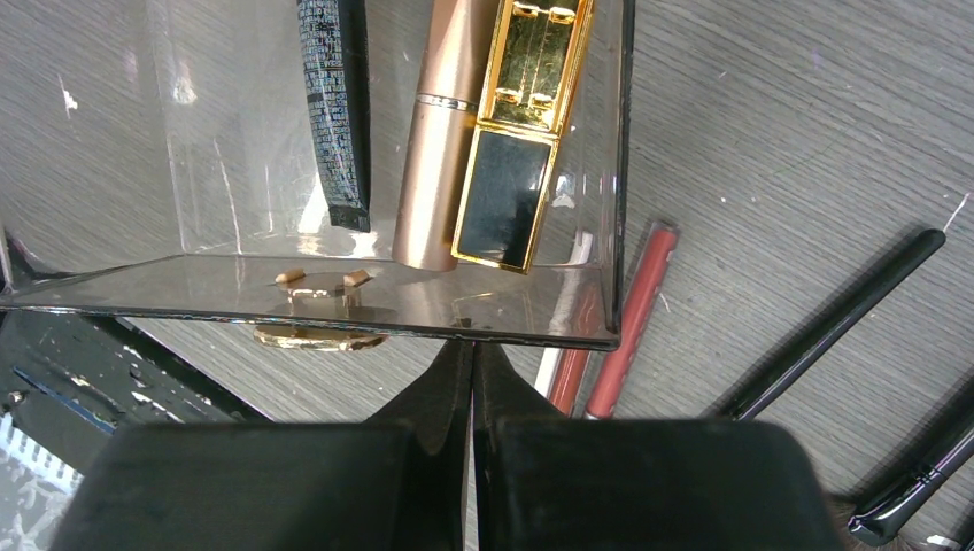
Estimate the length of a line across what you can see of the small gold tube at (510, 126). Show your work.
Physical size ~ 2.3 cm
Edges: (477, 120), (561, 137)
Size in pixels = sqrt((561 - 477)**2 + (137 - 120)**2) = 86 px
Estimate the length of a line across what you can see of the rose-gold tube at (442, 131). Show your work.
Physical size ~ 1.7 cm
Edges: (412, 126), (471, 136)
Size in pixels = sqrt((471 - 412)**2 + (136 - 126)**2) = 60 px
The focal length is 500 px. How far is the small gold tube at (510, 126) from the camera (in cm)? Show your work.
Depth = focal length * physical size / size in pixels = 500 * 2.3 / 86 = 13.4 cm
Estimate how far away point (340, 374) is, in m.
0.271
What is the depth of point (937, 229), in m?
0.196
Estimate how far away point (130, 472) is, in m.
0.032
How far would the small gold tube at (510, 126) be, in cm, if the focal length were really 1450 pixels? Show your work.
Depth = focal length * physical size / size in pixels = 1450 * 2.3 / 86 = 38.8 cm
